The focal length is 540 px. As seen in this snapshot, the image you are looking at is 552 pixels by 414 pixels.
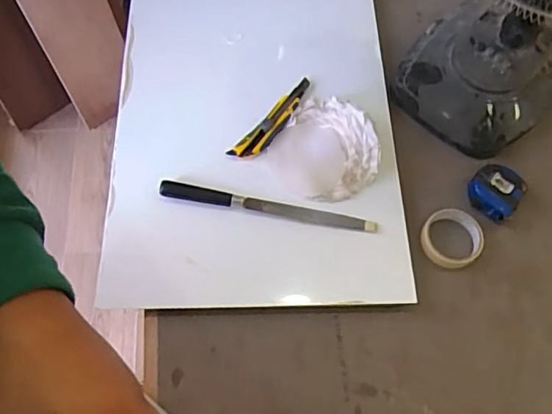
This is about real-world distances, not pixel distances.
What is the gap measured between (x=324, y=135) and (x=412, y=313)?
30.8cm

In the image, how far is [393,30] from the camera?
3.418 feet

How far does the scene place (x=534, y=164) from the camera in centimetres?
87.5

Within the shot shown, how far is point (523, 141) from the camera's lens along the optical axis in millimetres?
888

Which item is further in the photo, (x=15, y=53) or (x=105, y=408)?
(x=15, y=53)

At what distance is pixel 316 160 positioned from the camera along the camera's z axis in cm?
85.6

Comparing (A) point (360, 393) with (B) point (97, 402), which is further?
(A) point (360, 393)

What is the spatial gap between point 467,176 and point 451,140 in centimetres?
6.4

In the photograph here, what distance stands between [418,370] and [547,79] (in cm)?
53.2

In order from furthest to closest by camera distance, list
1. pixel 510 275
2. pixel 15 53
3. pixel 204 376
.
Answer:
pixel 15 53
pixel 510 275
pixel 204 376

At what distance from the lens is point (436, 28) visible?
3.162ft

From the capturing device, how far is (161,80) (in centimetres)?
112.6

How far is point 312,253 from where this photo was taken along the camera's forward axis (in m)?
0.79

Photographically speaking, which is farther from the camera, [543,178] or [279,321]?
[543,178]

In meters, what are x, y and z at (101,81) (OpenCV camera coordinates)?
(-0.472, -0.338, 1.464)

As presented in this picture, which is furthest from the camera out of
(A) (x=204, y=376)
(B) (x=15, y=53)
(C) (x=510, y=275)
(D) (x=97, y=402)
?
(B) (x=15, y=53)

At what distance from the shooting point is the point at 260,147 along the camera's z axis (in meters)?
0.85

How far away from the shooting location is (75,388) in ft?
0.93

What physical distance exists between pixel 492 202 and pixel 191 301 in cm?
47.2

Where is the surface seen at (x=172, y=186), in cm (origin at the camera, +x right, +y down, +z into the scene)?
(-15.5, -3.0, 81.5)

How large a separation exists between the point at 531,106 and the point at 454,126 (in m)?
0.14

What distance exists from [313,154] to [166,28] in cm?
41.3

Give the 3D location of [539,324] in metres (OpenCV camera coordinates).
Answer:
(0.376, 0.168, 0.781)
